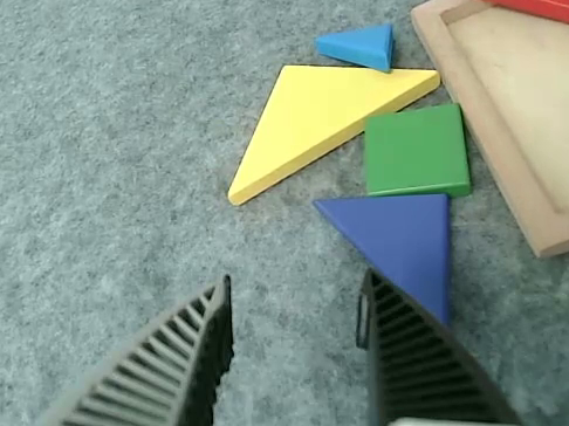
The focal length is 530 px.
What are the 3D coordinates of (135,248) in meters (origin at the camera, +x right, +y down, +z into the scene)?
(-0.059, 0.014, 0.209)

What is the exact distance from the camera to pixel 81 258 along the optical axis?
21.7 centimetres

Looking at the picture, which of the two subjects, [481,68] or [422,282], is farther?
[481,68]

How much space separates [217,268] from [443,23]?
0.411ft

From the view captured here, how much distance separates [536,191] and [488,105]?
37mm

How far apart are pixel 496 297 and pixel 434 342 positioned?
6.7 centimetres

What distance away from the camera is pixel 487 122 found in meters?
0.175

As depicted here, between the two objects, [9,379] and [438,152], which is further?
[9,379]

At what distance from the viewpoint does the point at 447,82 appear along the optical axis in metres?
0.190

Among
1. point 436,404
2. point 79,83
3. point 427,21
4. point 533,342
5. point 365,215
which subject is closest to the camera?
point 436,404

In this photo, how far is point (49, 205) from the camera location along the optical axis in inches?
9.32

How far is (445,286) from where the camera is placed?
153 mm

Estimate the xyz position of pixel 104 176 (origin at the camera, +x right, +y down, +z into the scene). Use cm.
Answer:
(-7.9, -1.6, 23.3)

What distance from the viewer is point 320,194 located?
191 millimetres

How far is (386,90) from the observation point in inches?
7.77

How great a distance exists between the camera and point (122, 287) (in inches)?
8.02

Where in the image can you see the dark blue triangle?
(402,242)

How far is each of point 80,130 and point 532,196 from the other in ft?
0.647
